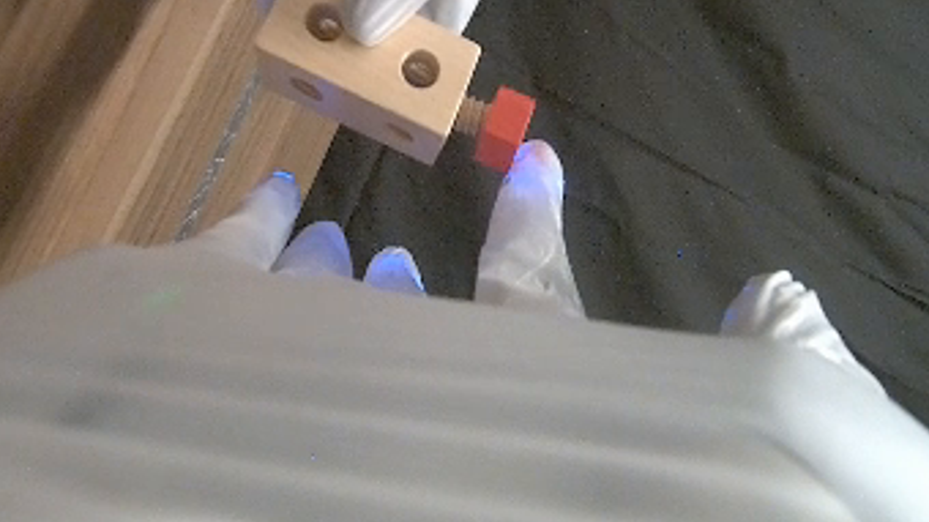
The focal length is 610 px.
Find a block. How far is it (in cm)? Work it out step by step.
Position in the image: (367, 64)
Opposite edges: (268, 15), (460, 109)
Size in pixels = √((460 - 268)² + (109 - 15)²) = 214 px
True size ≈ 6.0 cm
Distance = focal length × true size / size in pixels = 610 × 6.0 / 214 = 17.1 cm
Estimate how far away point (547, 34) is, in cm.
69.5
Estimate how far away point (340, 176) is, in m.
0.643
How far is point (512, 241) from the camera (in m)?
0.139
